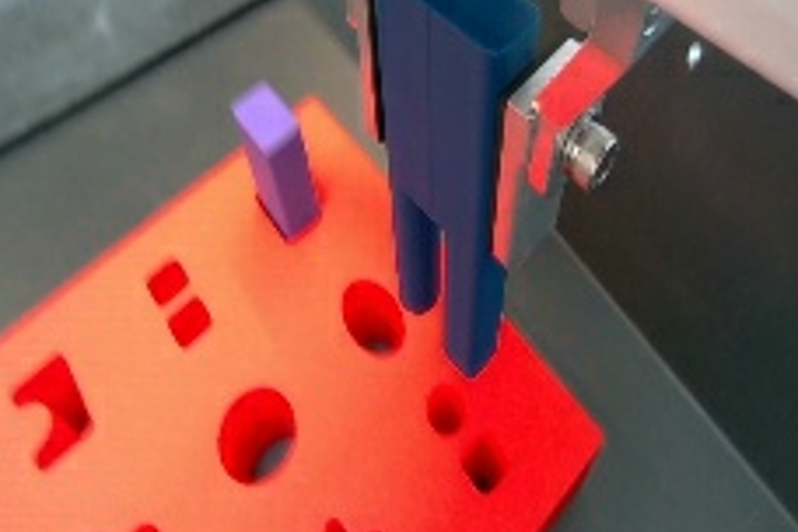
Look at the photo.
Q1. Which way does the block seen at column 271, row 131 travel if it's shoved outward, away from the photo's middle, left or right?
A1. Left

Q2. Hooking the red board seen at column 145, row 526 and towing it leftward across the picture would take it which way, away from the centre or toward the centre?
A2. Away from the centre

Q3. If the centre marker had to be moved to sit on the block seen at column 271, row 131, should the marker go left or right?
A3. Left

